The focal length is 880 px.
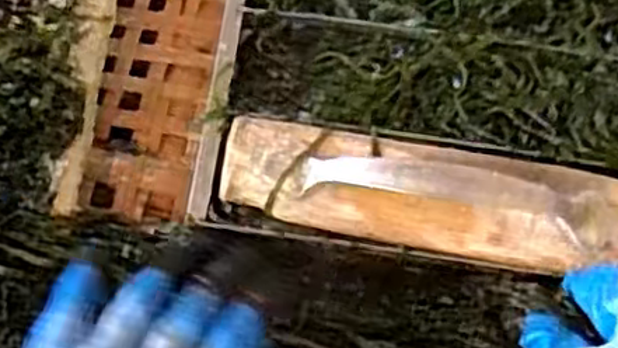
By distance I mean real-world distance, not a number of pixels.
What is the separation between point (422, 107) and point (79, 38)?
0.635 ft

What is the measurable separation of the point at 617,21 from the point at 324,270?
0.220 meters

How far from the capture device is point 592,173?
1.516 feet

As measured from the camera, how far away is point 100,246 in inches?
17.28

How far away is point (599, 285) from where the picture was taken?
410 mm

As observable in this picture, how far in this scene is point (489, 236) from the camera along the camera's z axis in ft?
1.484

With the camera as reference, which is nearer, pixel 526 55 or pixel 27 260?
pixel 27 260

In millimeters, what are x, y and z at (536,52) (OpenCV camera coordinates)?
(124, -66, 491)

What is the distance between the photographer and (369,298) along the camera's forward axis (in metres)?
0.454

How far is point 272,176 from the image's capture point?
1.471ft

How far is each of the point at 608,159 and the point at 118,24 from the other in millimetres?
282

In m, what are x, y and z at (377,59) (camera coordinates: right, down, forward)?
(0.038, -0.064, 0.494)

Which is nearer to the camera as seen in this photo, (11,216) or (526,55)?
(11,216)

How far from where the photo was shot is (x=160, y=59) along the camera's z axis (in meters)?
0.507

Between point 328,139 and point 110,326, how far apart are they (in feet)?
0.496

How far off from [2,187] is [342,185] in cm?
17.4

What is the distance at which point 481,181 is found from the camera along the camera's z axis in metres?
0.424

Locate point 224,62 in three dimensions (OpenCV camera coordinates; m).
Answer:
(-0.046, -0.060, 0.476)

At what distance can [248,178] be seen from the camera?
45.0cm

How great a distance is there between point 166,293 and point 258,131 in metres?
0.108
